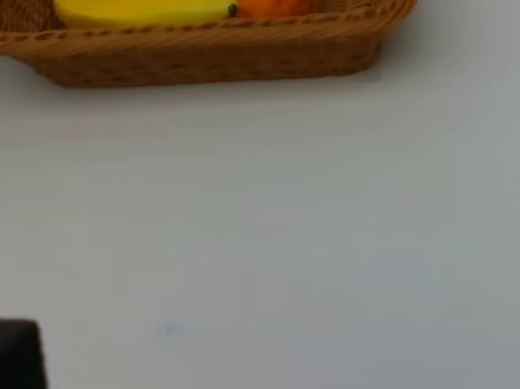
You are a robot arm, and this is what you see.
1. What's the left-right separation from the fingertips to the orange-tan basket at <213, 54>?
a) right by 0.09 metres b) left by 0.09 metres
b) left by 0.09 metres
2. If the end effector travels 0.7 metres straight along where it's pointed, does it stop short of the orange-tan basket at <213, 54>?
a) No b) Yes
a) No
